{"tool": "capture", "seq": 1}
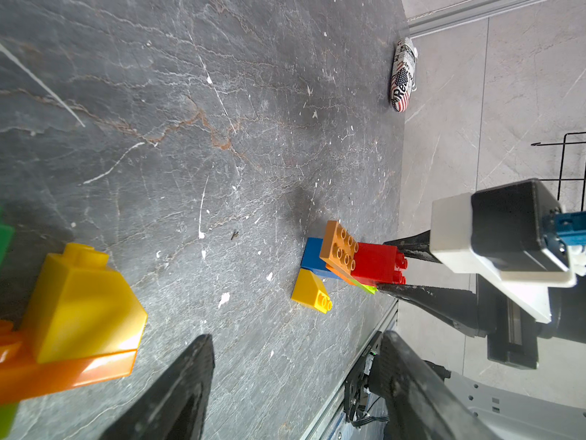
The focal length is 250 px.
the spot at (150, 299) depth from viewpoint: 0.14 m
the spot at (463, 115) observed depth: 0.64 m
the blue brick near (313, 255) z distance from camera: 0.26 m
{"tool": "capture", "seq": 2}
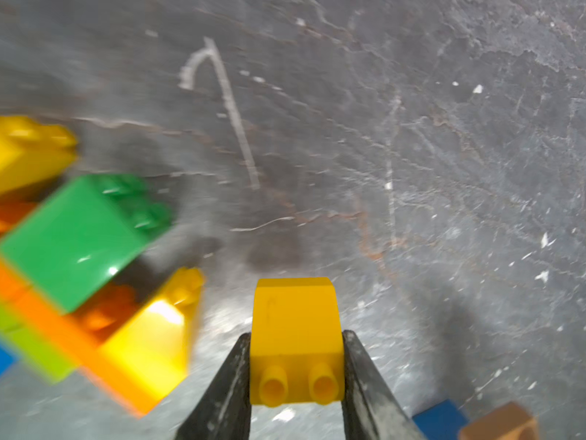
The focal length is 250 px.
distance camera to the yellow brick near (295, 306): 0.09 m
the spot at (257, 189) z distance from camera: 0.13 m
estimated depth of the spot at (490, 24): 0.14 m
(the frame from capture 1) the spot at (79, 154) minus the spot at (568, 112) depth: -0.42 m
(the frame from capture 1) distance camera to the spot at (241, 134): 0.18 m
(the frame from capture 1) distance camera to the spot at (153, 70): 0.13 m
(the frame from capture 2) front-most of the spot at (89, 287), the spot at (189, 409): the spot at (89, 287)
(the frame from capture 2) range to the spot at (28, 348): 0.09 m
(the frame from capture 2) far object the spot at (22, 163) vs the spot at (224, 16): the spot at (224, 16)
